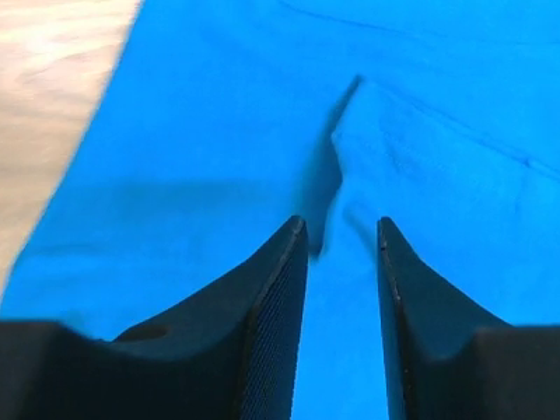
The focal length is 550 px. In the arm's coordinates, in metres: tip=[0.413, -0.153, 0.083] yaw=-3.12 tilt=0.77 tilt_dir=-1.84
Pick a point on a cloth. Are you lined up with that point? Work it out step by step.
Cloth: at (475, 31)
Spot straight below the gripper: (301, 188)
Offset right in the picture ≈ 0.069 m
Offset up in the picture ≈ 0.060 m
Picture right, in the arm's axes = (cos(yaw), sin(yaw)) = (cos(-3.12), sin(-3.12)) = (-1.000, -0.022)
Picture up, in the arm's axes = (-sin(yaw), cos(yaw)) = (0.022, -1.000)
Move = offset right · picture right + offset up · picture up = 0.069 · (-1.000, -0.022) + 0.060 · (0.022, -1.000) = (-0.068, -0.062) m
Target = tip + move = (0.413, -0.153) + (-0.068, -0.062) = (0.345, -0.215) m
Length of the move = √((-0.068)² + (-0.062)²) = 0.092 m
Lined up (within 0.02 m)? 0.092 ≥ 0.02, so no
